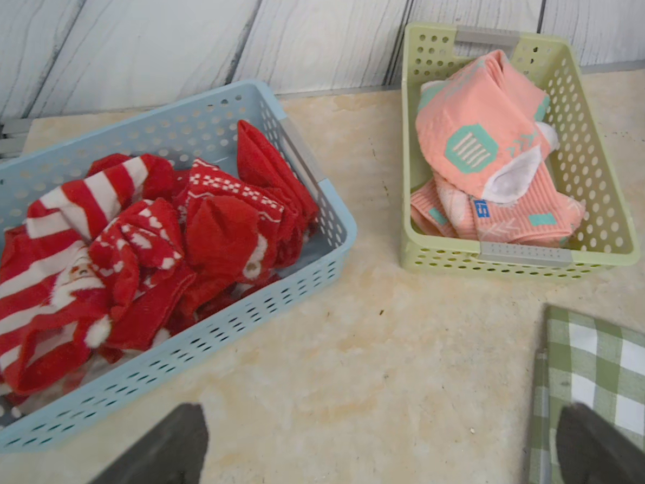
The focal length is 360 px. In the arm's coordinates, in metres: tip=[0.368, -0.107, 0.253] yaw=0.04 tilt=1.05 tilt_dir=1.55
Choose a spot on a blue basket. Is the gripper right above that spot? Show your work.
Blue basket: pixel (130, 372)
Spot straight below the gripper: (343, 448)
Gap right in the picture ≈ -0.150 m
Gap up in the picture ≈ 0.041 m
Picture right, in the arm's axes = (cos(yaw), sin(yaw)) = (cos(0.04), sin(0.04)) = (0.999, 0.040)
Picture up, in the arm's axes = (-sin(yaw), cos(yaw)) = (-0.040, 0.999)
Move = gap right · picture right + gap up · picture up = -0.150 · (0.999, 0.040) + 0.041 · (-0.040, 0.999) = (-0.151, 0.035) m
Target = tip + move = (0.368, -0.107) + (-0.151, 0.035) = (0.217, -0.072) m
Length of the move = √((-0.151)² + 0.035²) = 0.155 m
Lined up (within 0.02 m)? 0.155 ≥ 0.02, so no
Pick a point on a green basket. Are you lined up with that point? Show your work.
Green basket: pixel (587, 156)
Spot straight below the gripper: (343, 448)
Gap right in the picture ≈ 0.250 m
Gap up in the picture ≈ 0.245 m
Picture right, in the arm's axes = (cos(yaw), sin(yaw)) = (cos(0.04), sin(0.04)) = (0.999, 0.040)
Picture up, in the arm's axes = (-sin(yaw), cos(yaw)) = (-0.040, 0.999)
Move = gap right · picture right + gap up · picture up = 0.250 · (0.999, 0.040) + 0.245 · (-0.040, 0.999) = (0.240, 0.255) m
Target = tip + move = (0.368, -0.107) + (0.240, 0.255) = (0.608, 0.148) m
Length of the move = √(0.240² + 0.255²) = 0.350 m
Lined up (within 0.02 m)? 0.350 ≥ 0.02, so no
